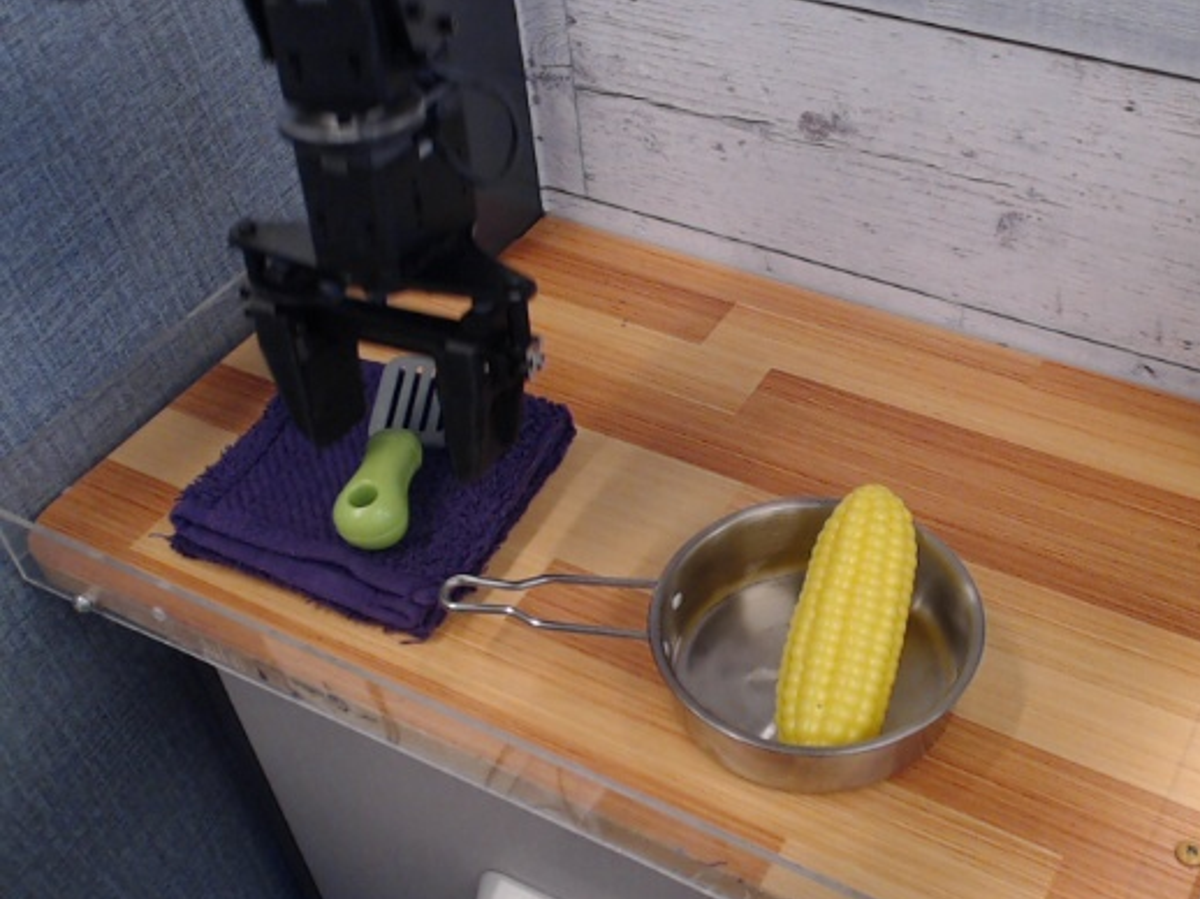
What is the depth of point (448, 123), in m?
0.405
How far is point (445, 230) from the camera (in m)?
0.416
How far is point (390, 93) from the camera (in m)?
0.375
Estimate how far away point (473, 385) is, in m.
0.404
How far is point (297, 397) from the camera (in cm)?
43.7
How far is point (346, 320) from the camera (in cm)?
42.3
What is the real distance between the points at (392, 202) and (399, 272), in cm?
2.0
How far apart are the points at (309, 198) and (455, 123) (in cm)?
4.8
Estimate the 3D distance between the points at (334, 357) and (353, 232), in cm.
6.3
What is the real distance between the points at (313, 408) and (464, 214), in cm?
7.9
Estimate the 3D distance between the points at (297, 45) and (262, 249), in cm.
7.2
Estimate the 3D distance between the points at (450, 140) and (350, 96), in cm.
4.1
